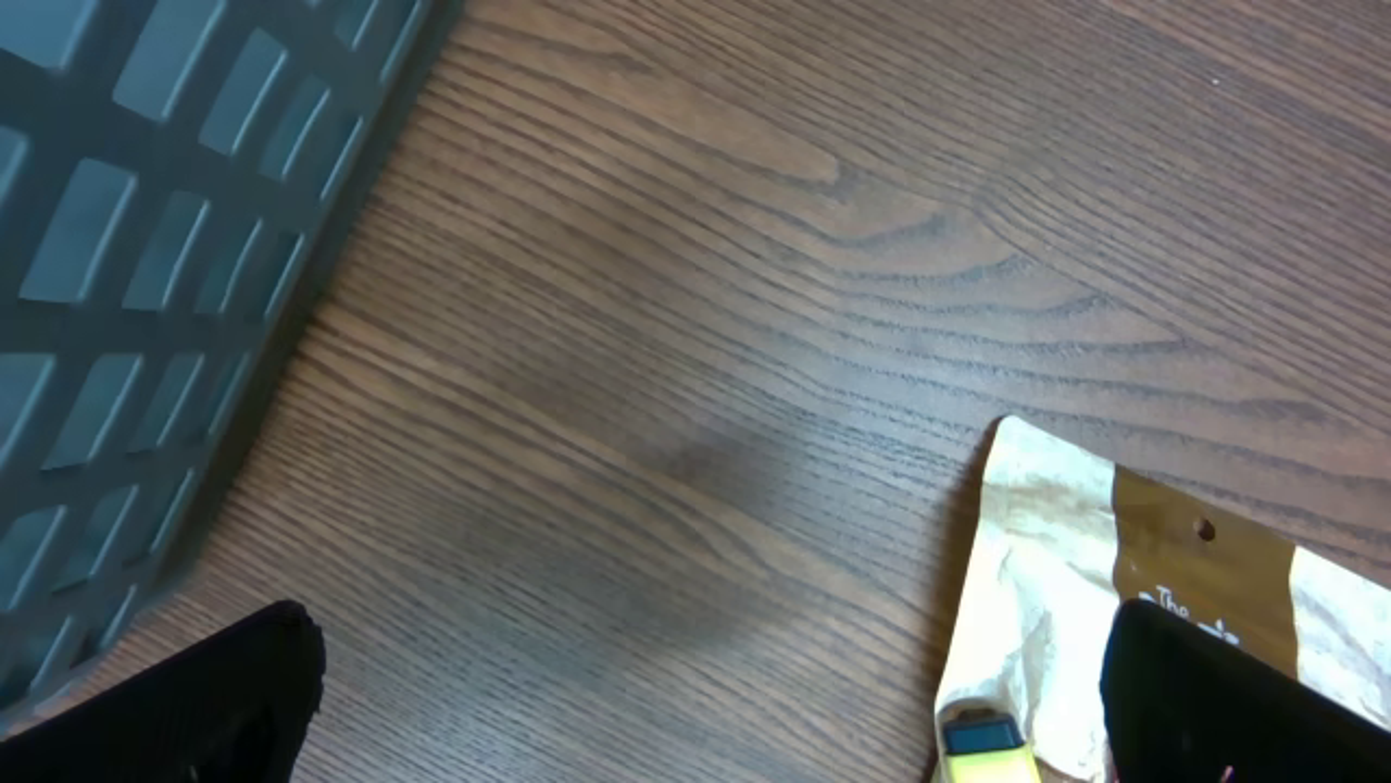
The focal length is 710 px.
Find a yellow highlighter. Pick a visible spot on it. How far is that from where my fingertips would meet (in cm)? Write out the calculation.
Where the fingertips would meet: pixel (692, 643), depth ≈ 9.5 cm
Yellow highlighter: pixel (987, 729), depth ≈ 21.2 cm
Ahead = object depth - fingertip depth = 21.2 - 9.5 = 11.7 cm
Right of the fingertips ≈ 8.8 cm
Down from the fingertips ≈ 6.8 cm
Total distance = √(ahead² + right² + down²) = √(11.7² + 8.8² + 6.8²) = 16.1 cm
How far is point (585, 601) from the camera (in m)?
0.240
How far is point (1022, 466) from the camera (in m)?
0.238
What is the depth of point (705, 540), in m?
0.240
